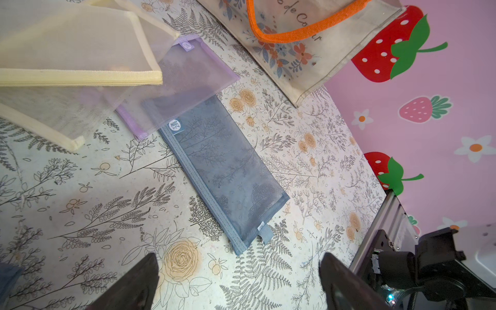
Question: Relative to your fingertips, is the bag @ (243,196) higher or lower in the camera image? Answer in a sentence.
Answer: The bag @ (243,196) is higher in the camera image.

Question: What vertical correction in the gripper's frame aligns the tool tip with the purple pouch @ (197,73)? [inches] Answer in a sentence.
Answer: The up/down offset of the purple pouch @ (197,73) from the tool axis, in gripper coordinates, is 3.1in up.

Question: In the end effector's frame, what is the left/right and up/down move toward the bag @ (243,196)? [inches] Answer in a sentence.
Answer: The in-plane displacement from the gripper axis to the bag @ (243,196) amounts to 0.1in right and 3.0in down.

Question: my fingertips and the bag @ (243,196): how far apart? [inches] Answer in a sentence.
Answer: Right now, the bag @ (243,196) is 6.6in from the gripper tips.

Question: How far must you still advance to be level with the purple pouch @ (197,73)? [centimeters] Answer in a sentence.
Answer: The approach depth from the fingertips to the purple pouch @ (197,73) is about 26.5cm.

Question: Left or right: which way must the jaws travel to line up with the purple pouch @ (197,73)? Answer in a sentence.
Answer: To line up with the purple pouch @ (197,73), the gripper must shift left.

